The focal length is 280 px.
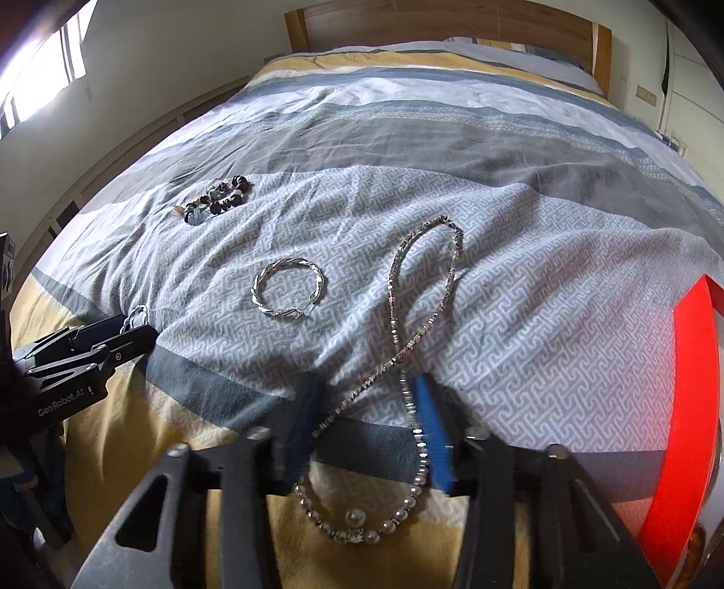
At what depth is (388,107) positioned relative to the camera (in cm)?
32.9

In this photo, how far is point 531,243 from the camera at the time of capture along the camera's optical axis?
5.62 inches

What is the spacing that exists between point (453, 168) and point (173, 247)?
0.23 meters

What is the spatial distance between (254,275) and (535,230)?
0.17 metres

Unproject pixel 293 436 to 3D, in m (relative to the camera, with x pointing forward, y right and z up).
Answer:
(0.075, -0.022, -0.038)

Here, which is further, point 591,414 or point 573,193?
point 573,193

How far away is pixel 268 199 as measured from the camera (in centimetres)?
19.6

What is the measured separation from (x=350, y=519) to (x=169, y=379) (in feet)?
0.36

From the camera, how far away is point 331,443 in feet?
0.32

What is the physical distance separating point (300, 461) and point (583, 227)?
0.688 feet

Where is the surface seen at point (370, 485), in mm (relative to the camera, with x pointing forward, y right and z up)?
(85, 1, -63)

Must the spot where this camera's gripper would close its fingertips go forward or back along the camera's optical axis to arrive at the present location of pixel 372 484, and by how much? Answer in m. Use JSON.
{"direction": "back", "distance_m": 0.044}

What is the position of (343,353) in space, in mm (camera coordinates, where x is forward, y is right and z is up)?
(116, -10, -19)

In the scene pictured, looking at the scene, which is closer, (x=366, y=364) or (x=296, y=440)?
(x=296, y=440)

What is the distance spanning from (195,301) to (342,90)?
0.59 meters

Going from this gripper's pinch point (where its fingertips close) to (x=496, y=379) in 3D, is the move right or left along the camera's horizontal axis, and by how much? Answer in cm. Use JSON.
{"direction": "right", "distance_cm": 5.0}

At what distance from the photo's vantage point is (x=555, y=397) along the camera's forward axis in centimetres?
9.2

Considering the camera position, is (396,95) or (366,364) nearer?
(366,364)

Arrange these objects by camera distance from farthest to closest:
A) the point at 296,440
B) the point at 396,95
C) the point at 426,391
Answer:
the point at 396,95 > the point at 426,391 > the point at 296,440

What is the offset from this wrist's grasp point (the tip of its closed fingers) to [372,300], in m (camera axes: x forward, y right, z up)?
(0.001, 0.000, 0.040)

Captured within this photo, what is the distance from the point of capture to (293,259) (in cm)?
15.3

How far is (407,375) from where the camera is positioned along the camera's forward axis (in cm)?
10.8

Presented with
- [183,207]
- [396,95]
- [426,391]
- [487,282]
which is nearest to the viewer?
[426,391]

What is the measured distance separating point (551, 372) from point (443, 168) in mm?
170

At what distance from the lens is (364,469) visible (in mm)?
89

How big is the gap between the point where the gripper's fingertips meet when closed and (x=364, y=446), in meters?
0.04

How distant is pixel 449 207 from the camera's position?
168 mm
